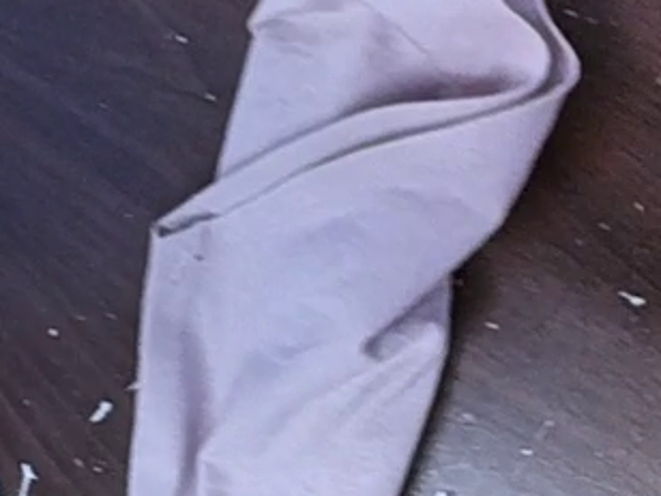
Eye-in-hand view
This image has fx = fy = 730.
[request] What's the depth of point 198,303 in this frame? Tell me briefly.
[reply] Roughly 19.9 centimetres from the viewpoint.
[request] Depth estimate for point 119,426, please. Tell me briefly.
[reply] Roughly 23.6 centimetres from the viewpoint.
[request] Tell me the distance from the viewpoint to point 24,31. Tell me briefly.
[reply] 26.6 centimetres from the camera.
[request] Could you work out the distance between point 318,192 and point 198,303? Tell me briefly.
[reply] Best guess: 5.0 centimetres.
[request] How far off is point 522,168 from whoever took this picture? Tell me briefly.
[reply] Looks like 14.4 centimetres.
